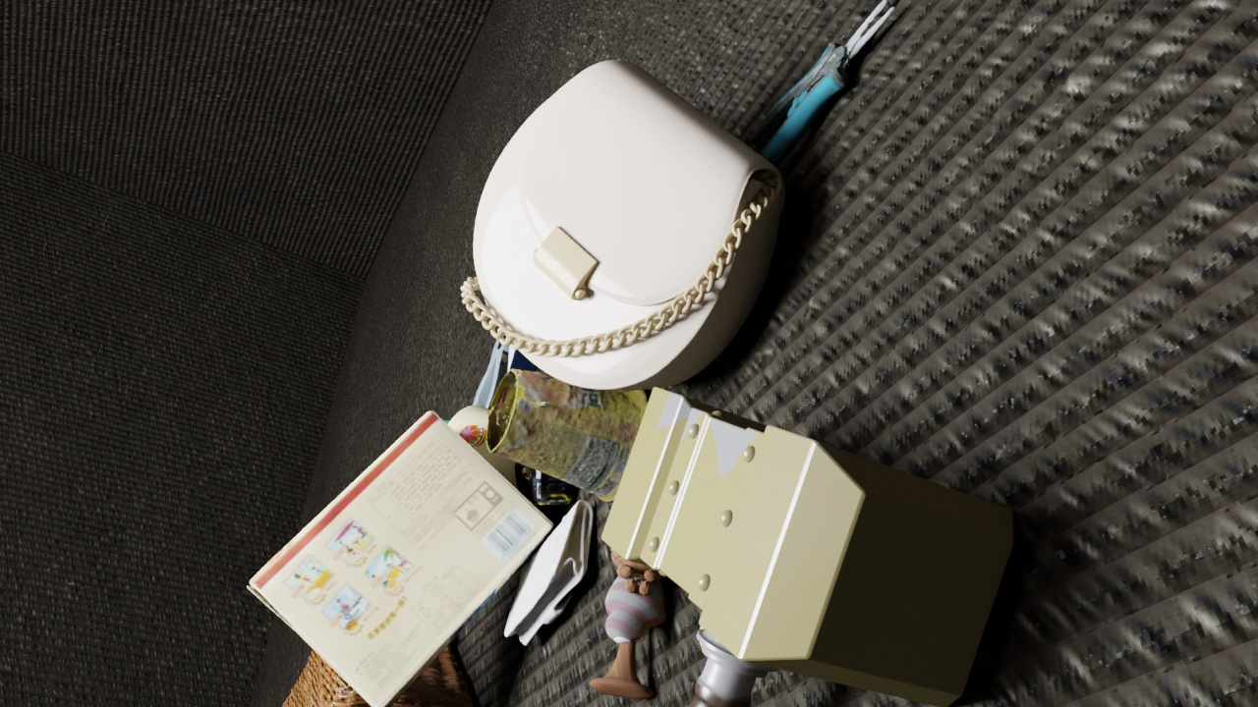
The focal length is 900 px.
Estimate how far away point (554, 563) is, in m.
0.73
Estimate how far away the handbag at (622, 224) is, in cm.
64.6
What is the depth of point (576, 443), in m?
0.67
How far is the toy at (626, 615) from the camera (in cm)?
58.8
